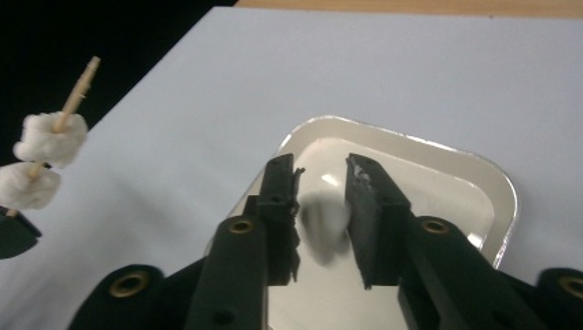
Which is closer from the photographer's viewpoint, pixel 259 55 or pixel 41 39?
pixel 259 55

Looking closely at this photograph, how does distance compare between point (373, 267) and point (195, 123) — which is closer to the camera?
point (373, 267)

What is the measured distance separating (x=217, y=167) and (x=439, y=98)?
18.9 centimetres

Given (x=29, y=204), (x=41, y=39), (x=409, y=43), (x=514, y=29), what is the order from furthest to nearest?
(x=41, y=39) > (x=409, y=43) > (x=514, y=29) > (x=29, y=204)

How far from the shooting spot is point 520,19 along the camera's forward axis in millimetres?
227

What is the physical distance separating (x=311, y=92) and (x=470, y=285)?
9.42 inches

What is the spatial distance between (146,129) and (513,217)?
1.166 ft

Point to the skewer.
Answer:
(80,87)

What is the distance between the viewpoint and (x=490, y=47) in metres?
0.224

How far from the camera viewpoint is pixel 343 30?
309mm

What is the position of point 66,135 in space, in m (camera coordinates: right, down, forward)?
(-0.088, -0.012, 0.116)

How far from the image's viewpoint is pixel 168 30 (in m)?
0.656

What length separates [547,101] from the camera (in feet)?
0.607

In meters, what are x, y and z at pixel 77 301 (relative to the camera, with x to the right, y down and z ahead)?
(-0.178, 0.114, 0.248)

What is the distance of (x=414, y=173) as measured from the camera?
0.628 feet

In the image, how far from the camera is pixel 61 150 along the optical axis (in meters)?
0.116

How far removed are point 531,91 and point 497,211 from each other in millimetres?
94

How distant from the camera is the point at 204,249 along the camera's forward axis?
0.226 metres
